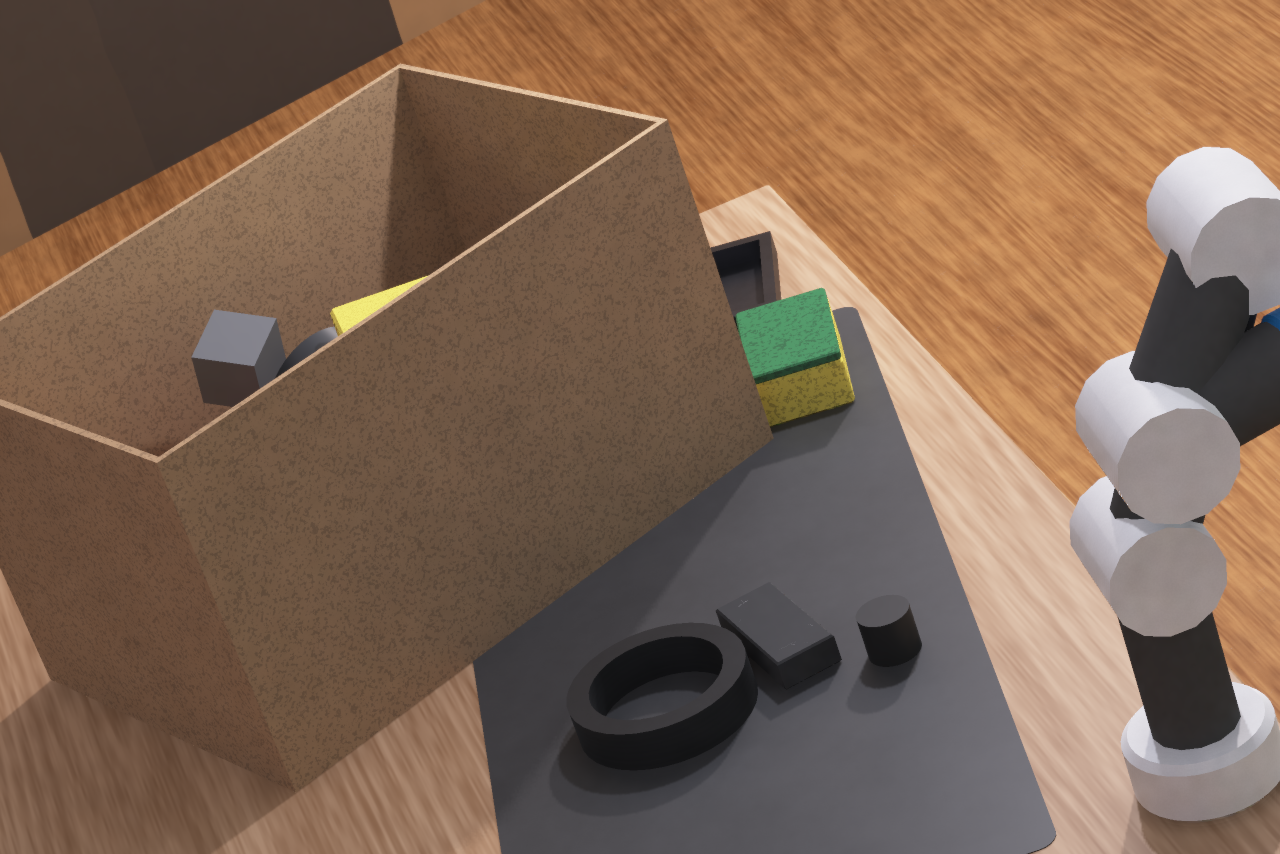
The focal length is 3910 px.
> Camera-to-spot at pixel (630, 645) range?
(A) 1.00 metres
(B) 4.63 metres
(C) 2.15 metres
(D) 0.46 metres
(C) 2.15 metres
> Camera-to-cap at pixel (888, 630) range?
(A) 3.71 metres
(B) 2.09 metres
(B) 2.09 metres
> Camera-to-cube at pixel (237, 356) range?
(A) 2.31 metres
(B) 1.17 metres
(A) 2.31 metres
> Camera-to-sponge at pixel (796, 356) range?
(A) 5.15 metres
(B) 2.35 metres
(B) 2.35 metres
